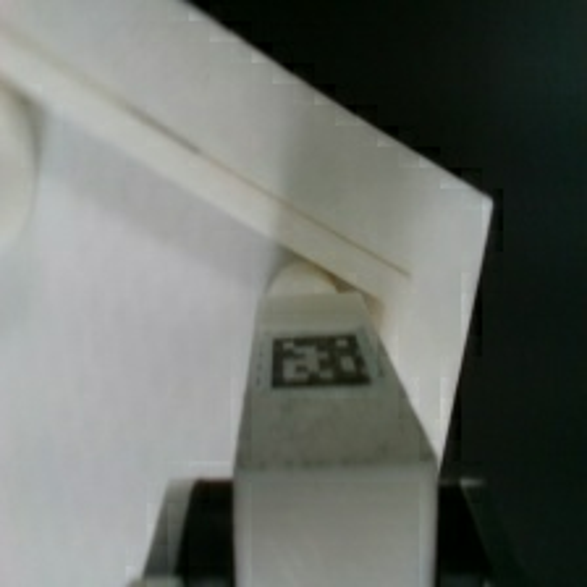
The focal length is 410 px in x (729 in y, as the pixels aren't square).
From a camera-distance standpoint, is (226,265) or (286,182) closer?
(286,182)

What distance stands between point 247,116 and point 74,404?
9.0 centimetres

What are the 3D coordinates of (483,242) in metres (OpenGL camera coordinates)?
(0.057, 0.008, -0.127)

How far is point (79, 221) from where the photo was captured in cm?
14.6

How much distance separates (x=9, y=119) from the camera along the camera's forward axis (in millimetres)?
137

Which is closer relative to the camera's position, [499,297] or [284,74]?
[284,74]

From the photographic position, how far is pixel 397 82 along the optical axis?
14.8cm

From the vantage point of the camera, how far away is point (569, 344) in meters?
0.158

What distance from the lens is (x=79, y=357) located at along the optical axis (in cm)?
15.0

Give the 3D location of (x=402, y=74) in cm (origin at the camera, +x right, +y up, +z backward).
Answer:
(3.7, 4.3, -14.8)

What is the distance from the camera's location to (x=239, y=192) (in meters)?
0.124

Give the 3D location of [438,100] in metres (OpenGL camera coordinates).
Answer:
(0.051, 0.038, -0.149)

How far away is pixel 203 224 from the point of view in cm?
14.8

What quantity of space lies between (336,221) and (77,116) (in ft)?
0.259

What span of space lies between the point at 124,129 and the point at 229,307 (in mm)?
49

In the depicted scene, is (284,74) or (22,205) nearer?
(284,74)

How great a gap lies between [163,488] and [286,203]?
8.0cm

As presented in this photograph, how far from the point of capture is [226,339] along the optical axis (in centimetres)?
15.2

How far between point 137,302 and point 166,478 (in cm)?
3.8

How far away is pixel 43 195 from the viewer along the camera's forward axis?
0.145m
